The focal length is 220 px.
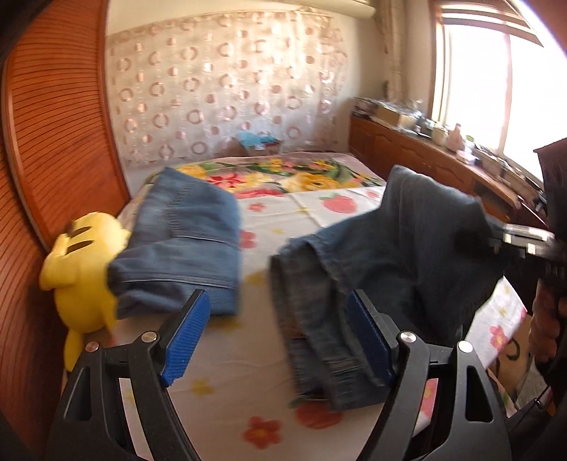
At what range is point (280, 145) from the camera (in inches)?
78.12

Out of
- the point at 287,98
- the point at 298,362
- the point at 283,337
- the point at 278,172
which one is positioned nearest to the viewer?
the point at 298,362

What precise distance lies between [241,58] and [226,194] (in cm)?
182.1

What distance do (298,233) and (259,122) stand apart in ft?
6.01

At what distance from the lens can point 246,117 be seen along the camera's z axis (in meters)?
1.77

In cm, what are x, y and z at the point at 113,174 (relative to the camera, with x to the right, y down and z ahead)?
(-86.6, -33.4, 87.3)

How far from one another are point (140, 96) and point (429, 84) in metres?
2.55

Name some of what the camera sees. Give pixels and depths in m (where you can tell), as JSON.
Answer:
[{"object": "yellow plush toy", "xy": [82, 270]}, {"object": "flowered bed", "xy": [305, 213], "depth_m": 0.403}, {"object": "blue jeans", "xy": [397, 255]}, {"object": "wooden cabinet", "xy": [425, 160], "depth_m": 1.234}]

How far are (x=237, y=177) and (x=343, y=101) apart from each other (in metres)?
1.50

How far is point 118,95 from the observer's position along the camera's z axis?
49.18 inches

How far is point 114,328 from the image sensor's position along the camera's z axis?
0.21 metres

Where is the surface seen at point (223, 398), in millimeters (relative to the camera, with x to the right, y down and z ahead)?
(-52, 150, 161)

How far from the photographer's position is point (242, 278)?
0.28 meters

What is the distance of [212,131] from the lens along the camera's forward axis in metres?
1.76

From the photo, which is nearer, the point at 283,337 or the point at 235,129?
the point at 283,337

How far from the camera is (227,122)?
1752 millimetres

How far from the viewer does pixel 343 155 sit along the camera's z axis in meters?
1.52

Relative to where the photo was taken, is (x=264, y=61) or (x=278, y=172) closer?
(x=278, y=172)
